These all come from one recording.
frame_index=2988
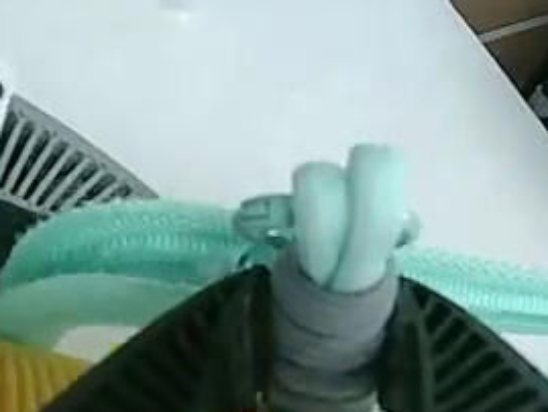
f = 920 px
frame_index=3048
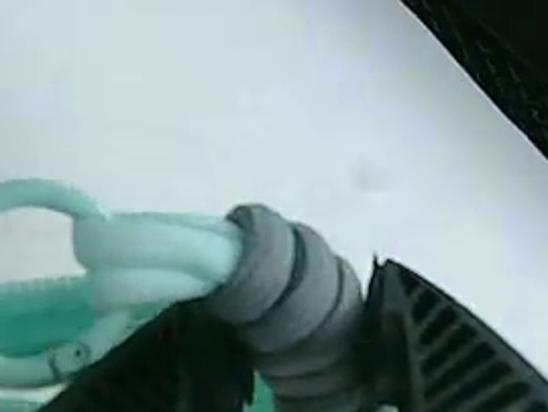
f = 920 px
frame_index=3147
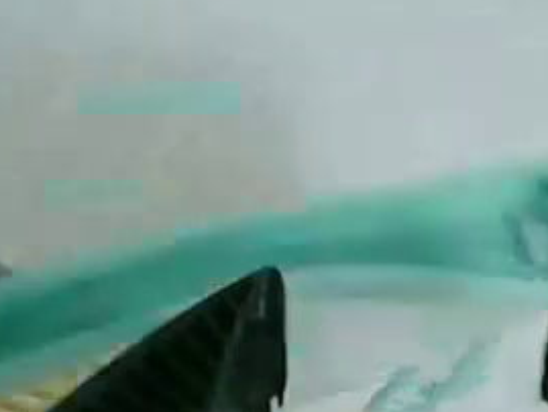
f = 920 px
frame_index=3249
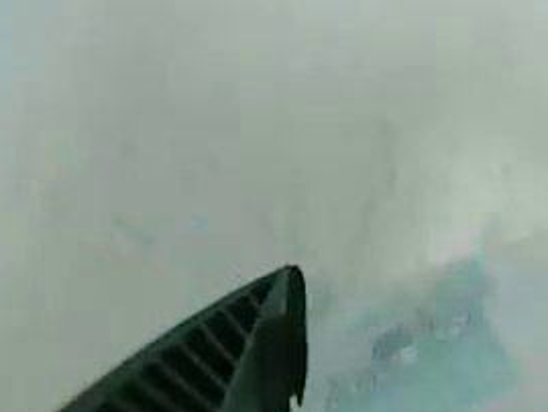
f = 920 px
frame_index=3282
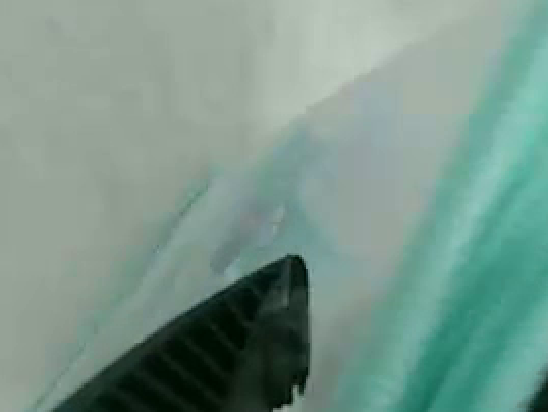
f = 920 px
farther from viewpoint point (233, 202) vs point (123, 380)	point (233, 202)
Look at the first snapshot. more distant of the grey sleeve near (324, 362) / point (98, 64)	point (98, 64)
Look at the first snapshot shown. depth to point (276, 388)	5.2 inches
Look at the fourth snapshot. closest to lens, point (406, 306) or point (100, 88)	point (406, 306)
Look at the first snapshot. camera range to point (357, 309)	4.9 inches
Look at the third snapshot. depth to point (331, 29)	17.2 inches
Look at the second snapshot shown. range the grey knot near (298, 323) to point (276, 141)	11.9 inches
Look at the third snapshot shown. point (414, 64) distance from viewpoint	17.1 inches
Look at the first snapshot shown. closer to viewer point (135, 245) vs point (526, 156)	point (135, 245)
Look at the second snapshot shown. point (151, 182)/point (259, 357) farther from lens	point (151, 182)
